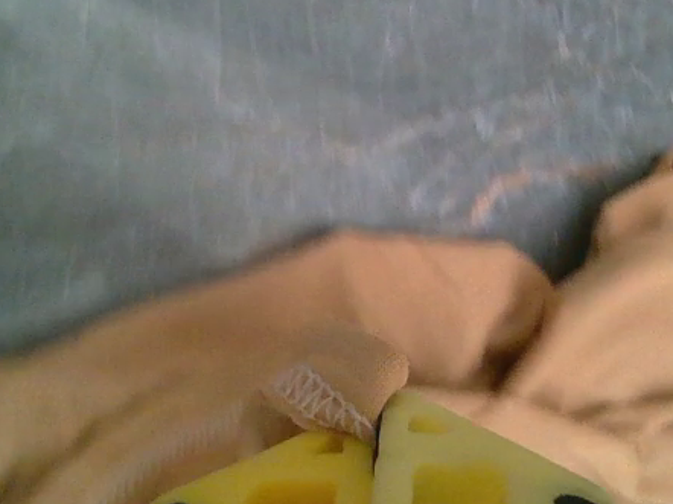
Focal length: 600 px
(1) Please compare point (347, 99) and point (73, 63) and say which is nearer to the camera.
Solution: point (73, 63)
(2) Which of these is closer to the viewer: point (416, 465) or point (664, 404)?
Solution: point (416, 465)
(3) How far is point (643, 411) from me, looking through this camera?
Solution: around 22.8 centimeters
(4) Point (497, 405): more than 30 centimeters from the lens or not? Write 1 for yes and 0 for no.
Solution: 0
